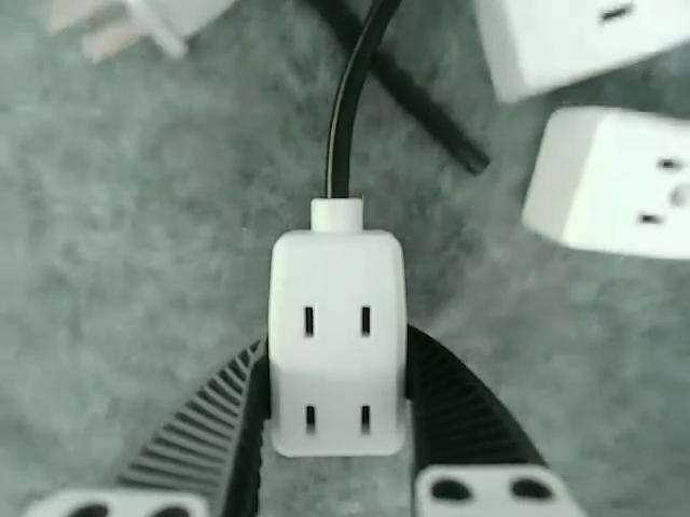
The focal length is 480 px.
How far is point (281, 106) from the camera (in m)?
0.115
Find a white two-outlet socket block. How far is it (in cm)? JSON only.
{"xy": [609, 189], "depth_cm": 10.3}
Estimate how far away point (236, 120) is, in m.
0.115
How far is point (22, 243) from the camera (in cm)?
12.1
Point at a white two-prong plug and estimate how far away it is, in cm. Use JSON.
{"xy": [168, 22], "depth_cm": 10.2}
